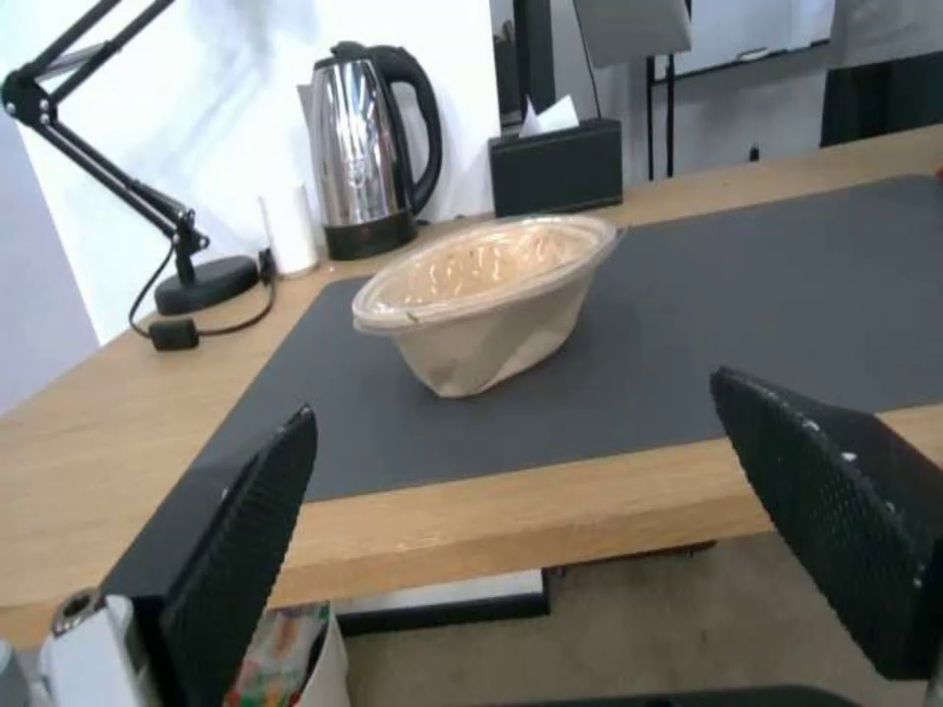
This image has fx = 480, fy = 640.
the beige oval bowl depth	29 cm.
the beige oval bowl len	17 cm.
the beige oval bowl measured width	12 cm.
